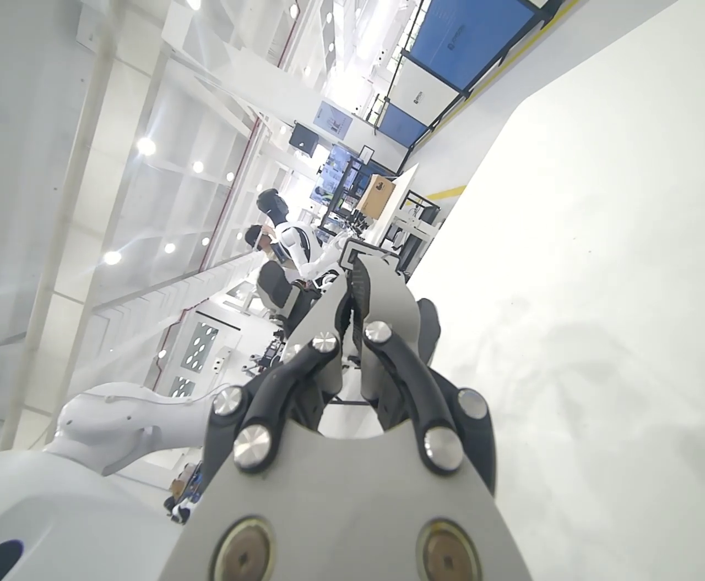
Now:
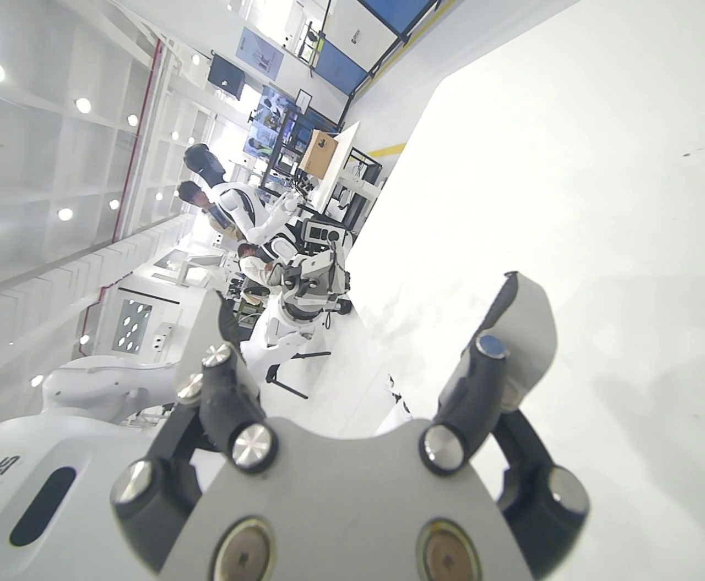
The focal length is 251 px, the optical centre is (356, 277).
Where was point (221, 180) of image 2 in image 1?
[284, 220]
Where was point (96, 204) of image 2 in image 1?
[192, 241]
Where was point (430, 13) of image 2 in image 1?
[492, 69]
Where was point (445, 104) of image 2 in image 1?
[522, 124]
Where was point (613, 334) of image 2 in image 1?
out of view
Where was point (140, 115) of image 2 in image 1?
[236, 172]
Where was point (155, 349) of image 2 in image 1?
[213, 371]
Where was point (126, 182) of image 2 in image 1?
[217, 224]
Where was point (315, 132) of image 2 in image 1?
[374, 176]
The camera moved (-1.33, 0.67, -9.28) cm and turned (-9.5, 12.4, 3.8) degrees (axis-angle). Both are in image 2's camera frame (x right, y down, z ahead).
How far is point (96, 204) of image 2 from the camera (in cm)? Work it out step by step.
Match in image 1: (192, 241)
Lens distortion: too large to triangulate
Estimated depth ≈ 407.9 cm
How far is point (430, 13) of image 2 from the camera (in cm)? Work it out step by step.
Match in image 1: (492, 69)
Lens distortion: small
Without the rotation = (492, 69) rotated by (9.5, -12.4, -3.8) degrees = (428, 4)
Parallax in y = 4 - 13 = -9 px, too small to triangulate
Estimated depth ≈ 256.1 cm
